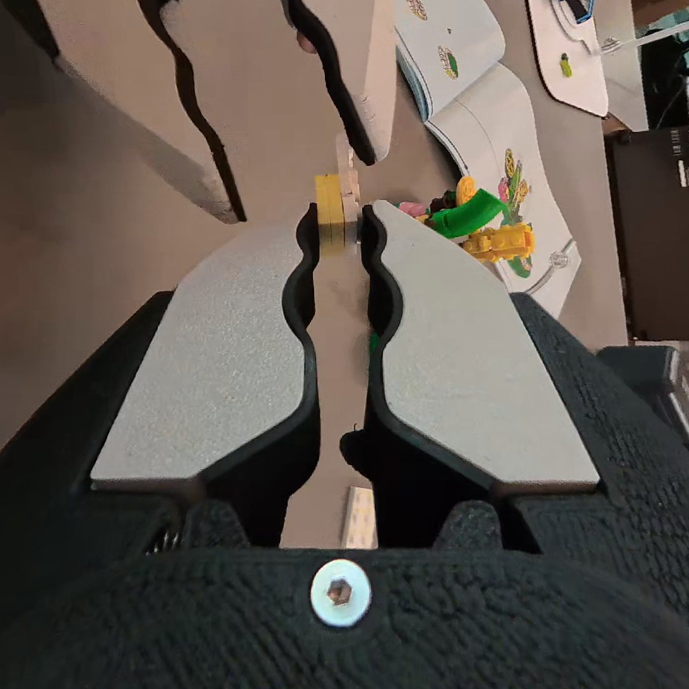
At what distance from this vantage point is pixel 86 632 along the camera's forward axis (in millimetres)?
54

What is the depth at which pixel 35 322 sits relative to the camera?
0.157 m

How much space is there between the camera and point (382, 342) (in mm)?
87

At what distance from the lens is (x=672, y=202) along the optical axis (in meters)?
0.573

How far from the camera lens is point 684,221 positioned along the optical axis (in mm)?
570

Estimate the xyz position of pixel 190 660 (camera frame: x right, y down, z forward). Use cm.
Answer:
(-1.4, 2.7, 5.2)

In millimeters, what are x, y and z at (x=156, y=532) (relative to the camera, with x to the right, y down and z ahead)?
(-22, 20, 65)

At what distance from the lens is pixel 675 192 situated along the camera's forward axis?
57.2 centimetres

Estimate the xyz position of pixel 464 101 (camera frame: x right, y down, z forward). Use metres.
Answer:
(0.081, -0.167, 0.317)

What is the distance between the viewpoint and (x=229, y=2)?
0.649 ft

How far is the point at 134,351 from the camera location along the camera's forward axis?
0.276 ft

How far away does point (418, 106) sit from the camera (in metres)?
0.290
